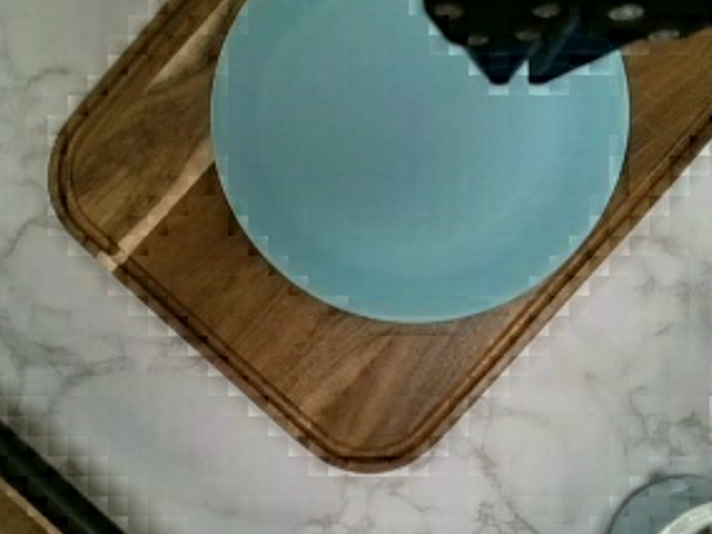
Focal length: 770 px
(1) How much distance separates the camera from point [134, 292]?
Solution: 507 mm
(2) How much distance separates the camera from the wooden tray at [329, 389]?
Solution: 490 mm
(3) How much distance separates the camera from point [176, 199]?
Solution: 504 mm
